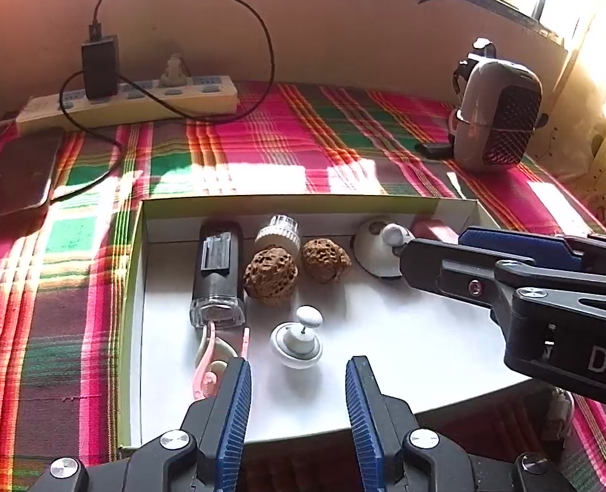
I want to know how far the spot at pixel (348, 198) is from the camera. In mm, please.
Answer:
approx. 242 mm
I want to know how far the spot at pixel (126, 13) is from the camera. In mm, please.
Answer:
approx. 378 mm
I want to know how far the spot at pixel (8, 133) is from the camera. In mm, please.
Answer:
approx. 323 mm
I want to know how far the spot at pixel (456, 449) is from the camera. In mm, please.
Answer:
approx. 70 mm
